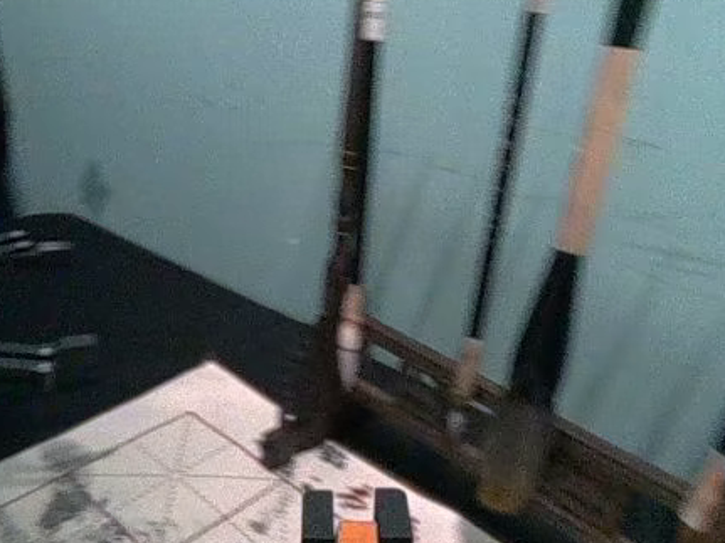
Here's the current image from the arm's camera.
whether point 276,234 is farther from the viewer than point 91,182 Answer: no
whether point 49,471 is farther from the viewer than point 485,210 Answer: no
whether point 68,500 is farther from the viewer than point 443,259 Answer: no
How far are point 68,500 and point 485,210 from each other? Answer: I get 33.3cm.
